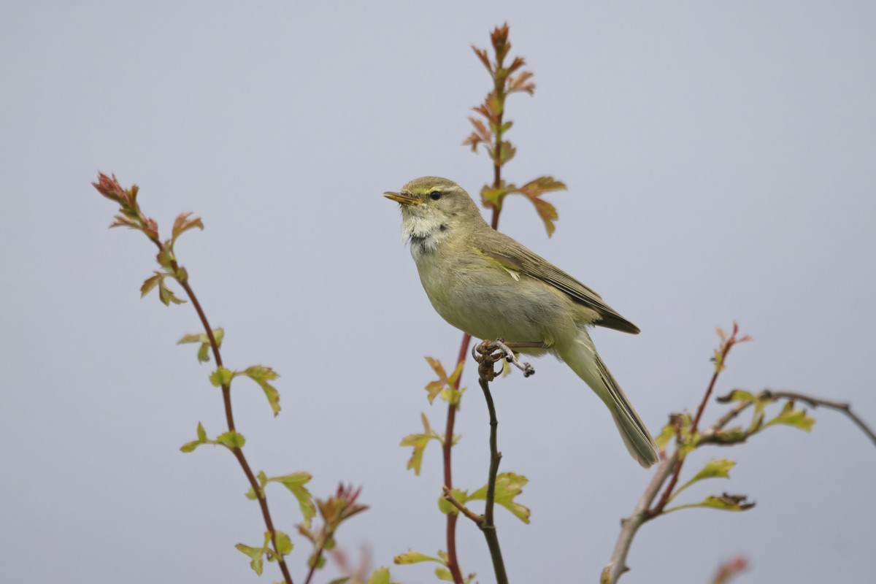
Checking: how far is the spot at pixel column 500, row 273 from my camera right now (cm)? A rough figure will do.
36cm

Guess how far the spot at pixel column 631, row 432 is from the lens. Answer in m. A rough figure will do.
0.37m

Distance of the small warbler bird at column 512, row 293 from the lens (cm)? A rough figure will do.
36cm

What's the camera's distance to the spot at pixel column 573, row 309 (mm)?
374mm

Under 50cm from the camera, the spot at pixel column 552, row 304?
yes

